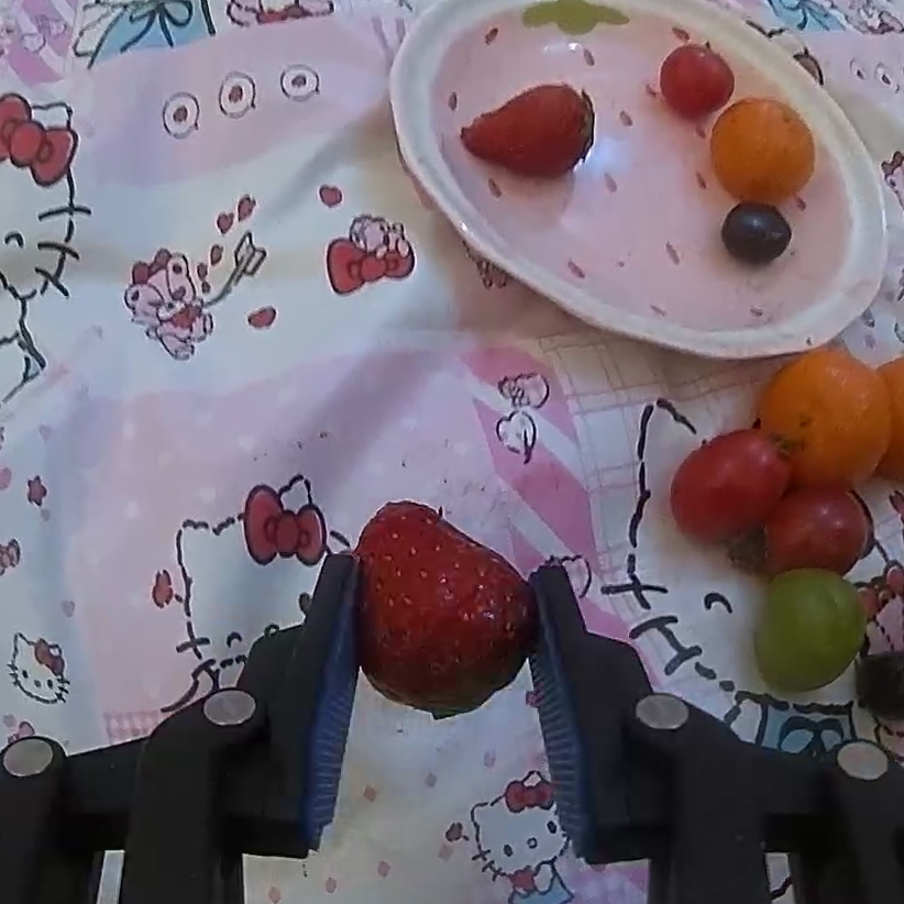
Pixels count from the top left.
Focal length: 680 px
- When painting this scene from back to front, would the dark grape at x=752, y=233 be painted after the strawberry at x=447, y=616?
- no
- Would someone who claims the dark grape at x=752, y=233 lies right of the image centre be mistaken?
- no
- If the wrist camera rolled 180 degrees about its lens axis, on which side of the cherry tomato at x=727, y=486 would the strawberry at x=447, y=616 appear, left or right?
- right
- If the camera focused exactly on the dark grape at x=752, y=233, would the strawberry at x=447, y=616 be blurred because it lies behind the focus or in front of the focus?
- in front of the focus
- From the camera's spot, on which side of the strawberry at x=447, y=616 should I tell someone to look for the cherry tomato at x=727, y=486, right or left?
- right
